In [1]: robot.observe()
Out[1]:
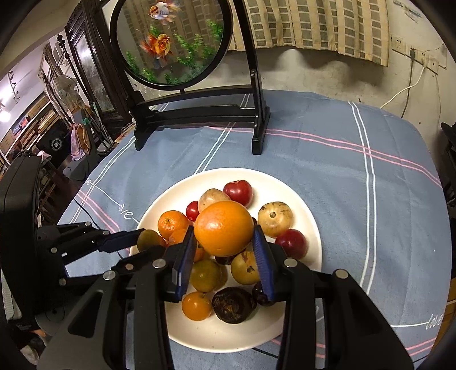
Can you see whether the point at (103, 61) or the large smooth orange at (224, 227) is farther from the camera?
the point at (103, 61)
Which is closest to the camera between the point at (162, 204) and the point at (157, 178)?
the point at (162, 204)
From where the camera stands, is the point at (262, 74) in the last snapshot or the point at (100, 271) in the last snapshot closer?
the point at (100, 271) in the last snapshot
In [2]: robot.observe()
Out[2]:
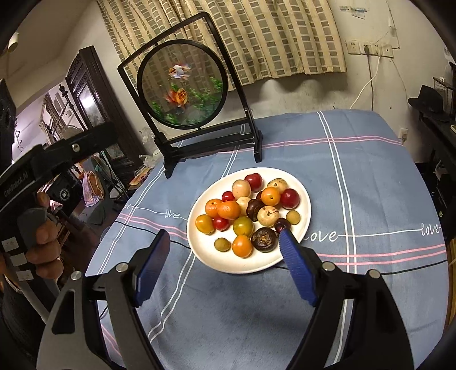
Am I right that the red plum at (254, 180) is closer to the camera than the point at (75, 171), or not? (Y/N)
Y
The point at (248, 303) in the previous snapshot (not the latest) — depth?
6.1 in
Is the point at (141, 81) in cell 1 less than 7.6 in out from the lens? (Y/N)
N
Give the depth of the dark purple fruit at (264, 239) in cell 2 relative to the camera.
11.1 in
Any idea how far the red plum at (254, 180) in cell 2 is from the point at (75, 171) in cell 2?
143.9 in
